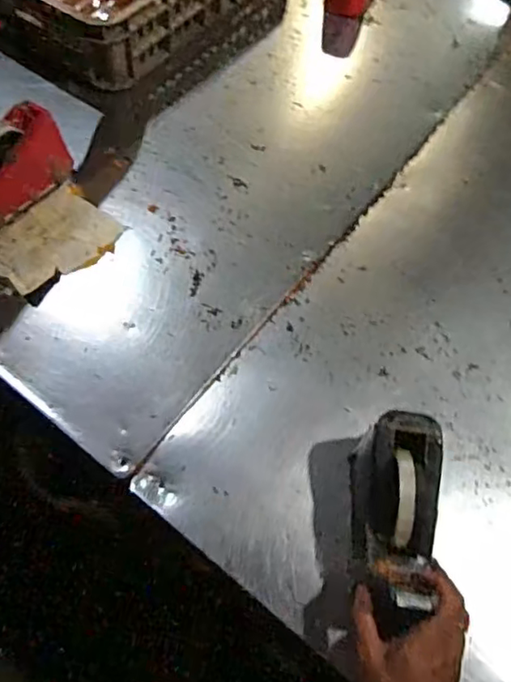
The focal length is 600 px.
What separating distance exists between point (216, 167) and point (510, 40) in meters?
0.670

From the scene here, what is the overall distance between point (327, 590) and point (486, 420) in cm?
28.6

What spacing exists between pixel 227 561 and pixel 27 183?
1.904 feet

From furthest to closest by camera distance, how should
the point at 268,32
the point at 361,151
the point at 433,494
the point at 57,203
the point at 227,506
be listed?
1. the point at 268,32
2. the point at 361,151
3. the point at 57,203
4. the point at 227,506
5. the point at 433,494

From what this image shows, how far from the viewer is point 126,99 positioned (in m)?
0.994

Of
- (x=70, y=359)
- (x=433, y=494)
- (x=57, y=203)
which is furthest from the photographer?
(x=57, y=203)

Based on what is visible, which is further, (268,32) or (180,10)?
(268,32)

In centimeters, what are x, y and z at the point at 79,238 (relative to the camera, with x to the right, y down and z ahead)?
(-25.6, -14.9, 85.2)

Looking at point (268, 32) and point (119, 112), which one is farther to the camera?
point (268, 32)

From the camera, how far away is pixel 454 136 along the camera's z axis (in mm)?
1006

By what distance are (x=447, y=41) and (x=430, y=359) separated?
0.698m

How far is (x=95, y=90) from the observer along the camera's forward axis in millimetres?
990

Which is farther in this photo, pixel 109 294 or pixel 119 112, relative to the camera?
pixel 119 112

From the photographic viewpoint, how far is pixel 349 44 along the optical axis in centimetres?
109.9

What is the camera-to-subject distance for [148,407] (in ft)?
2.492

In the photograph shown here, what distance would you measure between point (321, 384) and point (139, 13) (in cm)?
67.7

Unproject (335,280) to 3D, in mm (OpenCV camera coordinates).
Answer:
(114, -86, 852)

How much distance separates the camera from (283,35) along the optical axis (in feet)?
3.612

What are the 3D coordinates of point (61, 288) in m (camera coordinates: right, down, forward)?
(-0.270, -0.073, 0.817)

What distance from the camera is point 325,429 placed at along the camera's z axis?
751mm

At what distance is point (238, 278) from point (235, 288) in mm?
18

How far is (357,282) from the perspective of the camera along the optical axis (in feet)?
2.796

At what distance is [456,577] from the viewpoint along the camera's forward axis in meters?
0.692
